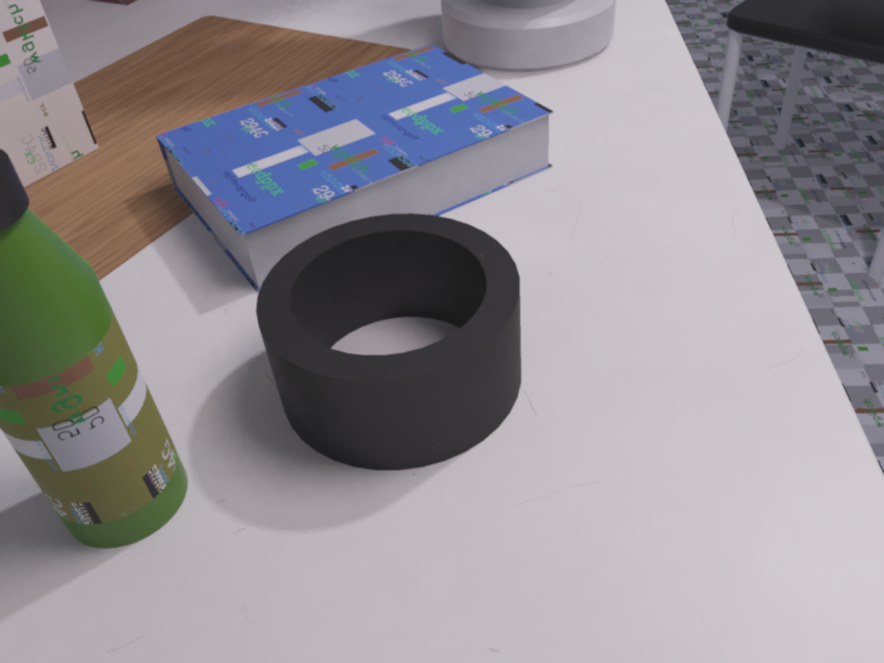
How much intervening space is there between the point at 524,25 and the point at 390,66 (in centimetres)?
10.2

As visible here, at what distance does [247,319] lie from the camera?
1.232 feet

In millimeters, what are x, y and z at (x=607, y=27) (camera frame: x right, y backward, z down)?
(115, -558, -212)

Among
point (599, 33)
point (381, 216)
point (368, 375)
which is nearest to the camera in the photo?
point (368, 375)

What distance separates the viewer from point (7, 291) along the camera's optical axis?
0.217m

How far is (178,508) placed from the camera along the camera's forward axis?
0.296m

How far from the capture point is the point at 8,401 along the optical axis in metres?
0.235

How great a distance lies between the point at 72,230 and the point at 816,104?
2.221 m

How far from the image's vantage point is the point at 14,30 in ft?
1.470

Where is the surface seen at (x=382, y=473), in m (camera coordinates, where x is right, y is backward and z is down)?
(-0.023, -0.302, 0.053)

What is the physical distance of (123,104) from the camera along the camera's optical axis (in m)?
0.564

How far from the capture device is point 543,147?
0.446m

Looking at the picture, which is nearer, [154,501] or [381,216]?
[154,501]

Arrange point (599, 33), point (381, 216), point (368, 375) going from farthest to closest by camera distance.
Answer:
point (599, 33)
point (381, 216)
point (368, 375)

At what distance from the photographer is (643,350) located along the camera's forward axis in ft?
1.116

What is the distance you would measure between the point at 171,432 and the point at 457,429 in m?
0.120

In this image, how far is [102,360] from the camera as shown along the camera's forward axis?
0.244m

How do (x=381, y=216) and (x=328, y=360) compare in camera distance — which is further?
(x=381, y=216)

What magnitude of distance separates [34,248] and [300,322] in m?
0.118

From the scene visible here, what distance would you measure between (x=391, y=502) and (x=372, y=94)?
0.267 metres

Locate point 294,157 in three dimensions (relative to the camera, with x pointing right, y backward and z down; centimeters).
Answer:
(-7.7, -41.7, -9.1)

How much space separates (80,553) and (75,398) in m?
0.076
